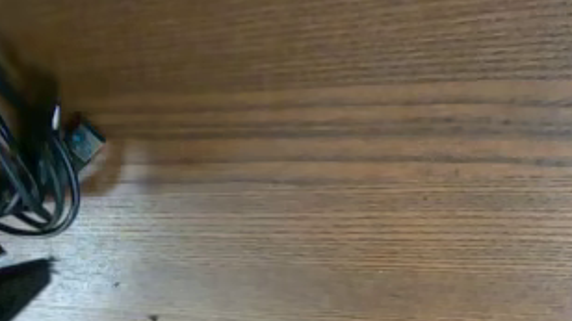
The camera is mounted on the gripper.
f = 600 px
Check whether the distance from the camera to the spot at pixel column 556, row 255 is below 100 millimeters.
No.
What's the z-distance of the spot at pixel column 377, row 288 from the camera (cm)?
Approx. 23.4 centimeters.
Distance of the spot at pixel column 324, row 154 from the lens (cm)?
Approx. 21.9 centimeters.
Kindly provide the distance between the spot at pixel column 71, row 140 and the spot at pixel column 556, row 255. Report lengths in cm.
Approx. 19.3 centimeters.
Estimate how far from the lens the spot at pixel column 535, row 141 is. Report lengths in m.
Approx. 0.192 meters.
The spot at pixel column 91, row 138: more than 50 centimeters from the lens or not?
No.
